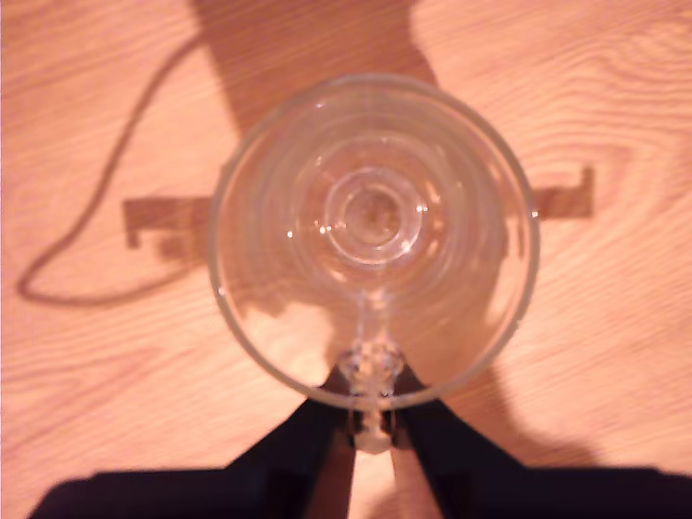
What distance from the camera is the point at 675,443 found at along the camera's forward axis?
0.214 meters

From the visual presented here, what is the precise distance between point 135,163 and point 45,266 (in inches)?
2.44

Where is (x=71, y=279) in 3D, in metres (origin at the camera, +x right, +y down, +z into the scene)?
(-0.126, 0.004, 0.216)

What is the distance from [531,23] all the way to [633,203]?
82 millimetres

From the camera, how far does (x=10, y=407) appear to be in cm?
22.8

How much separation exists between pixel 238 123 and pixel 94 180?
0.067 meters

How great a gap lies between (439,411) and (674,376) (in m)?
0.162

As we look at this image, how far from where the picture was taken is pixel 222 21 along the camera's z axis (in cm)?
19.5

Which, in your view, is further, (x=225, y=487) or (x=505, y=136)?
(x=505, y=136)

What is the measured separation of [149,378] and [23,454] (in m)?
0.075

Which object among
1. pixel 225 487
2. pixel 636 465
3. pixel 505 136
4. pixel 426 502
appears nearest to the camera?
pixel 225 487

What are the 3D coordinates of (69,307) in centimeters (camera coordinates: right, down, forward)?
(-12.8, 1.7, 21.8)

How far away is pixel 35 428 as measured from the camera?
22.9 cm

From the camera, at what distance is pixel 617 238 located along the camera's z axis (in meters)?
0.200

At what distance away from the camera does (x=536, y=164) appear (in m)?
0.197

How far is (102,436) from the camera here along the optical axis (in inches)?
8.95

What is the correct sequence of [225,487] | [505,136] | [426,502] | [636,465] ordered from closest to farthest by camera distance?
[225,487] < [426,502] < [505,136] < [636,465]

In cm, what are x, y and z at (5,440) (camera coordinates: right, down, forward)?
(-16.6, 8.1, 23.1)

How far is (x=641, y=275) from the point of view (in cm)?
20.2

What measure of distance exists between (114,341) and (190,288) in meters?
0.044

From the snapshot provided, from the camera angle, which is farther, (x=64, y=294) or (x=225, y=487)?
(x=64, y=294)

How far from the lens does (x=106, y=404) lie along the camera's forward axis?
0.737 feet

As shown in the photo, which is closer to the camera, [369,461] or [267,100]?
[267,100]
